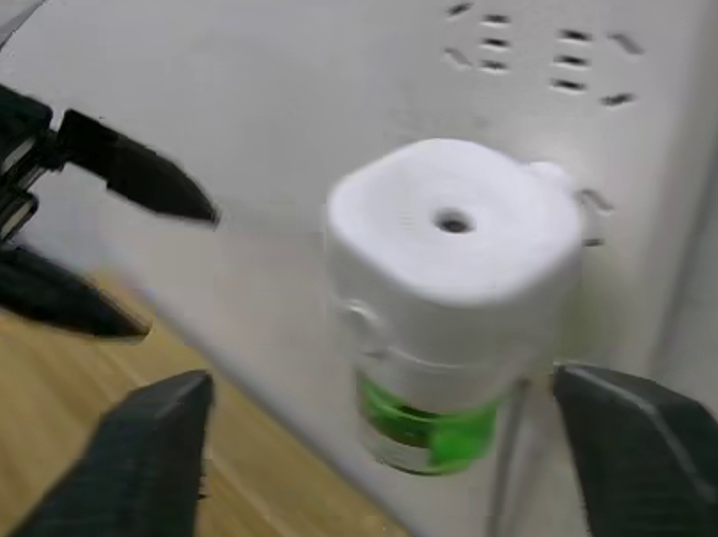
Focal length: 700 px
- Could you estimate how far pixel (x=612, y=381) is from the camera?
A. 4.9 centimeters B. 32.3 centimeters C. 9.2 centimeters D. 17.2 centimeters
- C
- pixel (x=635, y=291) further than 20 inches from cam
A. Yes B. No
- B
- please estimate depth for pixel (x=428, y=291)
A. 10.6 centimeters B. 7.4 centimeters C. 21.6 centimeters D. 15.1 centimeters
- D
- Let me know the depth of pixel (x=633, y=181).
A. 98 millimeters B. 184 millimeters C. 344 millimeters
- B
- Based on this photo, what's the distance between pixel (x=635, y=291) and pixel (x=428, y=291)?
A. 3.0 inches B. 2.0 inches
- A
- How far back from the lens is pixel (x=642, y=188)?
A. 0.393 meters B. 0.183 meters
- B
